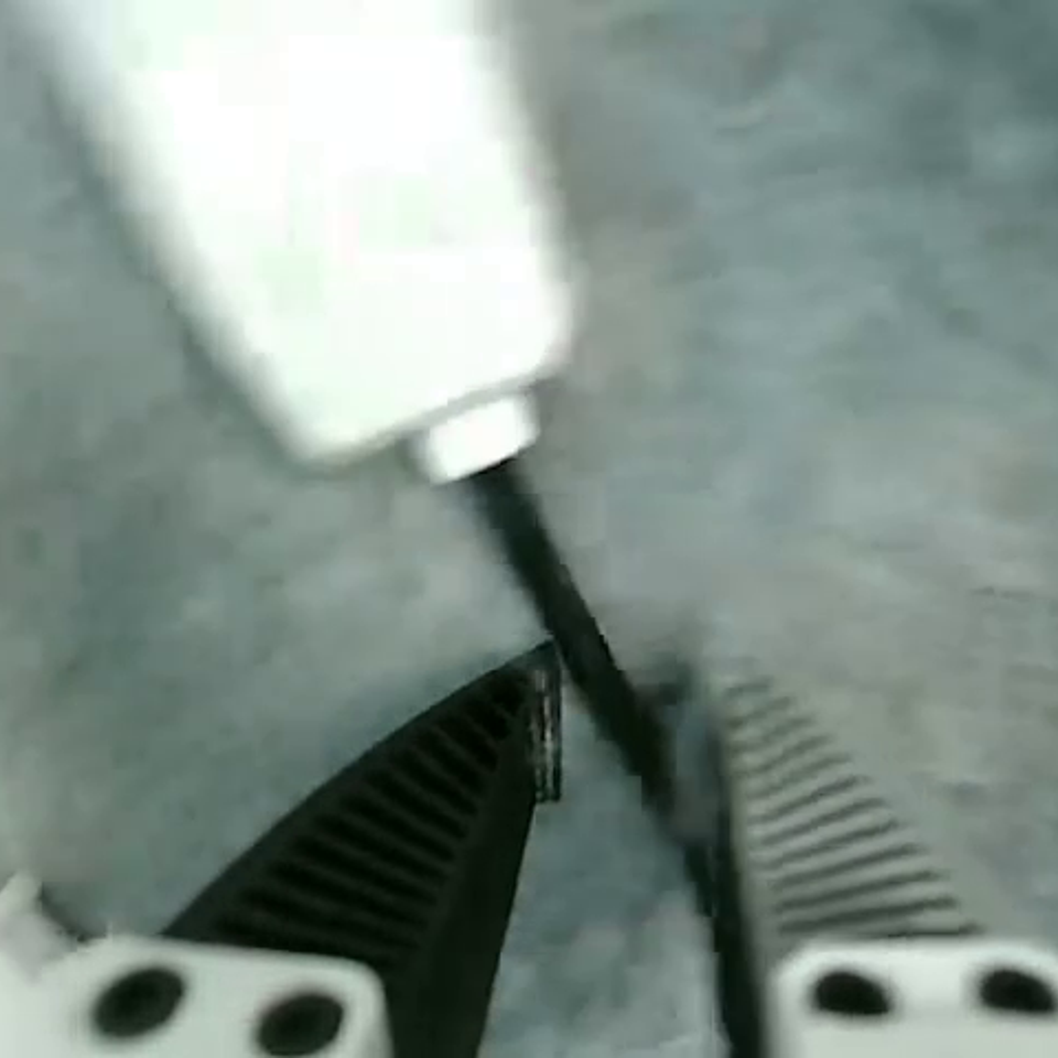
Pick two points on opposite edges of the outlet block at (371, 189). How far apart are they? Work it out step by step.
Real size ≈ 4.0 cm
Opposite edges: (160, 269), (529, 131)
Apparent size = √((529 - 160)² + (269 - 131)²) = 394 px
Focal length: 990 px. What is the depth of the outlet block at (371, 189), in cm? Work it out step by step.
Depth = focal length × real size / apparent size = 990 × 4.0 / 394 = 10.1 cm
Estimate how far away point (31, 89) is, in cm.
9.5
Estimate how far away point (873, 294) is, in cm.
9.4
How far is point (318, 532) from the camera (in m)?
0.11
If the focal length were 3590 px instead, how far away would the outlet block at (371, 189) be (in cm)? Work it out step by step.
Depth = focal length × real size / apparent size = 3590 × 4.0 / 394 = 36.4 cm
